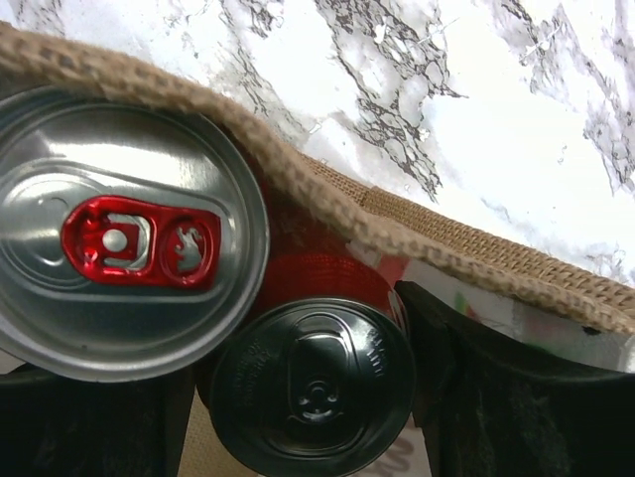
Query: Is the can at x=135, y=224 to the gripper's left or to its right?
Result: Left
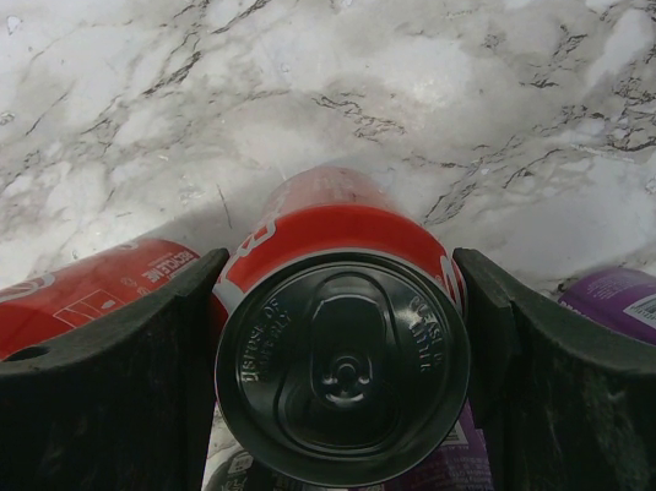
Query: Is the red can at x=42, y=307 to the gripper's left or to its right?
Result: Left
